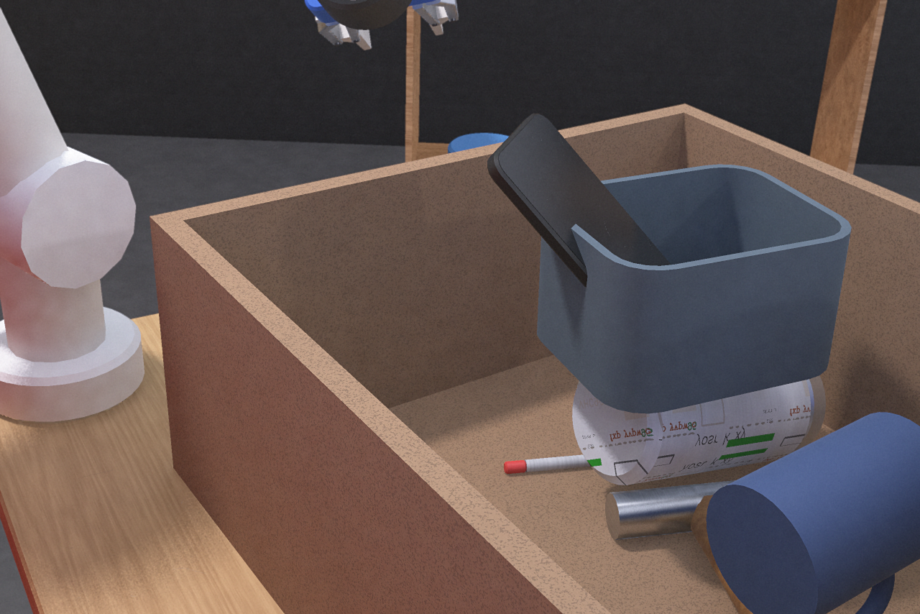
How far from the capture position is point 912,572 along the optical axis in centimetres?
69.2

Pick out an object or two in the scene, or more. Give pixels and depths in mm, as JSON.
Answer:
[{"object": "bin", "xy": [701, 304], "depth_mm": 621}]

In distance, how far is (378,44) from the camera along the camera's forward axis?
3.533m

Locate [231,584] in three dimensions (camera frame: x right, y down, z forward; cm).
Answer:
(-12.4, 15.1, 66.9)

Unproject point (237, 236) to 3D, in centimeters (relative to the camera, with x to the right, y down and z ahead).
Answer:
(-12.7, -4.0, 70.2)

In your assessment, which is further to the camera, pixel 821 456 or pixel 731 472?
pixel 731 472

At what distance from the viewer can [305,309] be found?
75.0cm

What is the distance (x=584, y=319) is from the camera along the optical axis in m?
0.651

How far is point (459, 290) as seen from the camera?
2.672 feet

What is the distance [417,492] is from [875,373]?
406 mm

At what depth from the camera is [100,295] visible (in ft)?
2.671

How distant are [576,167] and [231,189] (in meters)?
2.761

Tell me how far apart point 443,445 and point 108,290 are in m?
2.178

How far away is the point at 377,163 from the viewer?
3549 millimetres

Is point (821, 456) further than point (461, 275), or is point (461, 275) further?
point (461, 275)

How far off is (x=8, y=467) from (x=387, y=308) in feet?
0.828

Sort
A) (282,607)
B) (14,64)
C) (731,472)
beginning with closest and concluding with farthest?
1. (282,607)
2. (14,64)
3. (731,472)

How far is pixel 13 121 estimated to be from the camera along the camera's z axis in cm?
71.2
